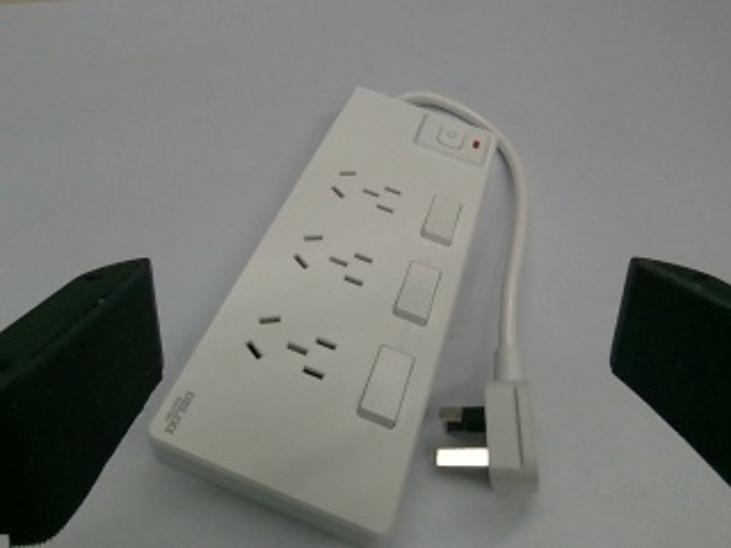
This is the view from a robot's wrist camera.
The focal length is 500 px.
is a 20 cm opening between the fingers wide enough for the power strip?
yes
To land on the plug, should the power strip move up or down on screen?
down
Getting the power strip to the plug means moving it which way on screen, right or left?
right
